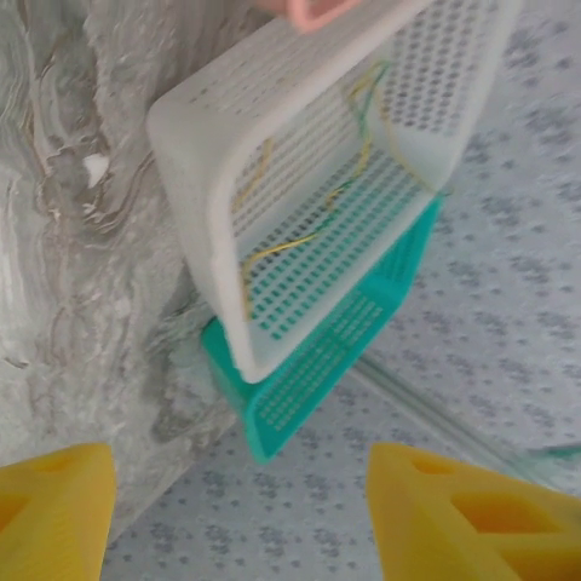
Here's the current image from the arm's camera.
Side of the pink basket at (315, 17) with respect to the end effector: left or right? right
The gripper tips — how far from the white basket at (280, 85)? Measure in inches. 7.5
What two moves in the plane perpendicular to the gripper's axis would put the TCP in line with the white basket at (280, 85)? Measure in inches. 0.8 right, 2.5 up
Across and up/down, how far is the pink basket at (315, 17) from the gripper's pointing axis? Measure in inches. 1.4 right, 3.7 up
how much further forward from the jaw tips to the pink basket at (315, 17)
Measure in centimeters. 20.0
